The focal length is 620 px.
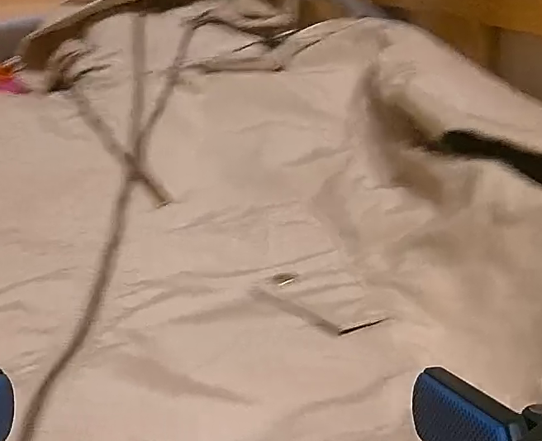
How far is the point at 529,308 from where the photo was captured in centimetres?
27.3

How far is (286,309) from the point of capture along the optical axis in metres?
0.352

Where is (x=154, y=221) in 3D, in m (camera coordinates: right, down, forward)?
(-0.091, 0.001, 0.475)

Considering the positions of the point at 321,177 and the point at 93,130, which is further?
the point at 93,130

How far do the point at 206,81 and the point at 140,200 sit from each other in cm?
15.7

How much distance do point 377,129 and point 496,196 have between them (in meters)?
0.181

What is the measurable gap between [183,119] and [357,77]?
0.169 metres

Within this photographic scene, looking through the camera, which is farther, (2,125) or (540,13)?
(2,125)

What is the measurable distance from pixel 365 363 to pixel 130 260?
201 millimetres

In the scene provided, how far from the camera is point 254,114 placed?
563 millimetres

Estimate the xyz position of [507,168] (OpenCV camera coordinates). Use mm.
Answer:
(142, -31, 349)

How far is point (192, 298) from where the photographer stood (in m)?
0.376

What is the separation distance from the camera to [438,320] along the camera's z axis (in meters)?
0.309

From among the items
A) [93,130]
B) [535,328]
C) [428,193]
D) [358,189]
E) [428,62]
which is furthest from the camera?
[93,130]

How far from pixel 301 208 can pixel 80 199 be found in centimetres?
19.1

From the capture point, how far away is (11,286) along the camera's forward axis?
15.67 inches

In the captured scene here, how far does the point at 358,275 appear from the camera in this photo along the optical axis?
36.7 centimetres

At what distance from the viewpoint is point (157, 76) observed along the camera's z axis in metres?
0.601

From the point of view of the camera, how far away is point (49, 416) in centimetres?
26.5

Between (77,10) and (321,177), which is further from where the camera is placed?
(77,10)

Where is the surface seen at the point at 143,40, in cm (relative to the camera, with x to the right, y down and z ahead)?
(-13.2, -19.0, 61.9)

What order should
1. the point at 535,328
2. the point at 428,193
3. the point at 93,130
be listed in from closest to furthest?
the point at 535,328 < the point at 428,193 < the point at 93,130

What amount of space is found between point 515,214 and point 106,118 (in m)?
0.414
